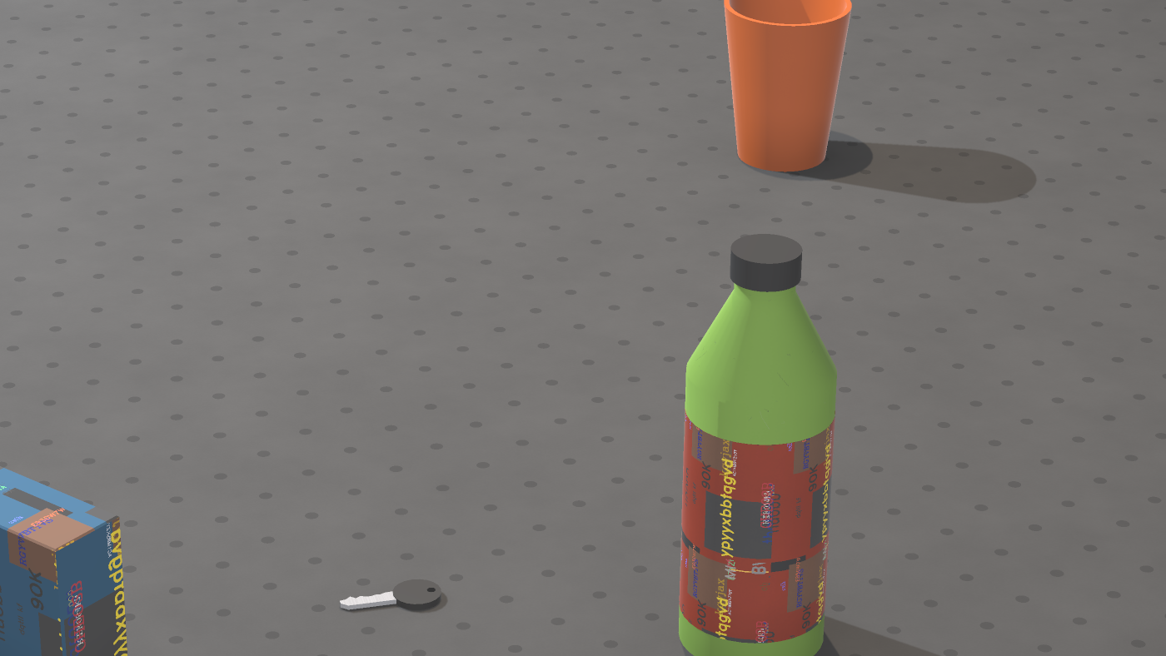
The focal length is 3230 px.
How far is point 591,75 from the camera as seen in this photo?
6.688 feet

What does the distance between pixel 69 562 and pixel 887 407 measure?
479 mm

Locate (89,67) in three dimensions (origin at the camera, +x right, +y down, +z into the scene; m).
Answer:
(-0.312, -0.164, 2.040)

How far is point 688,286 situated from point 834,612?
13.58 inches

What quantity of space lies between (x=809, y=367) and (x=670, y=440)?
0.823ft

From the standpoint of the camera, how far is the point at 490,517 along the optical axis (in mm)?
1530

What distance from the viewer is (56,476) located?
1.561 meters

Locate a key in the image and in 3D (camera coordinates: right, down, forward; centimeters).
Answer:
(401, 596), at (-8.2, 12.1, 145.7)

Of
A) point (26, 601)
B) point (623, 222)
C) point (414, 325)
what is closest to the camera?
point (26, 601)

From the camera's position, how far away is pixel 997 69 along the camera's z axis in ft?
6.745

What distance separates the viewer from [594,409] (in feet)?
5.349

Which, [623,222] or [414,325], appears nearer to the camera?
[414,325]

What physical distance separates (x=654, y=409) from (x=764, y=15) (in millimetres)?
375

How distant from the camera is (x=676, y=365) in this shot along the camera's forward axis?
1.675m

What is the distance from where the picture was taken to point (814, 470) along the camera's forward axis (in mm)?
1376

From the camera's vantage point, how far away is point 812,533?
4.560 feet

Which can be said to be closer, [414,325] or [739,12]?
[414,325]

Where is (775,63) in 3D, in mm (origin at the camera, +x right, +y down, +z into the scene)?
(111, -153, 1866)
